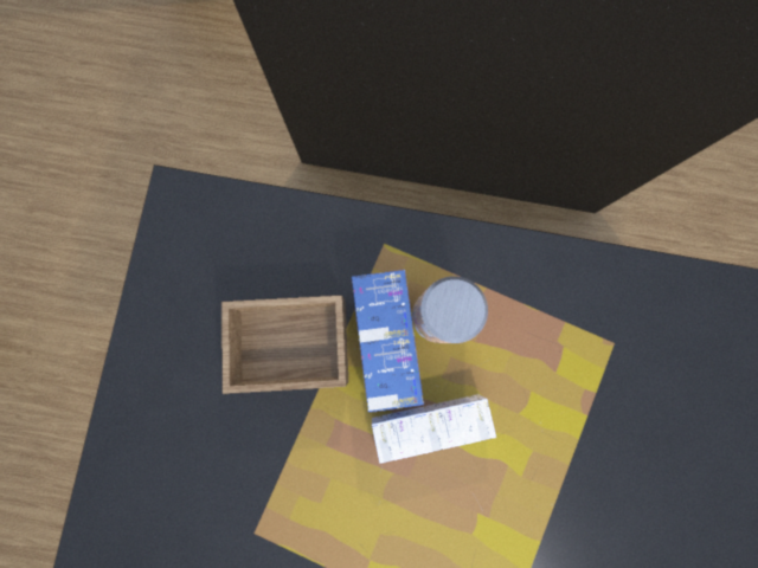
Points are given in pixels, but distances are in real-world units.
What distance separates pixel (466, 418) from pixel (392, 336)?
127mm
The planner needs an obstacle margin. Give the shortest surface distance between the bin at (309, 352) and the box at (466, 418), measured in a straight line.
51mm
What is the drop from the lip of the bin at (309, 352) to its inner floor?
48mm
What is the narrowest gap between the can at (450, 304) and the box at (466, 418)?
70mm
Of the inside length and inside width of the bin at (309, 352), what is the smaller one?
86mm
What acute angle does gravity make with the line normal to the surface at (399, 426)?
0°
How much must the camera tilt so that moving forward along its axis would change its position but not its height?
83°
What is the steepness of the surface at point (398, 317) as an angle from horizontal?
0°
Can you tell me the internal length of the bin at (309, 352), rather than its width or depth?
120mm
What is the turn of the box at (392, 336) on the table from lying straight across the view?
83°
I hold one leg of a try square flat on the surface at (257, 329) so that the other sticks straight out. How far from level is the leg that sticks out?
90°
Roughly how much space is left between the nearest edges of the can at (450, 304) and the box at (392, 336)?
7mm
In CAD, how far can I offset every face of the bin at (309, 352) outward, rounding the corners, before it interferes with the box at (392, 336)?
15mm
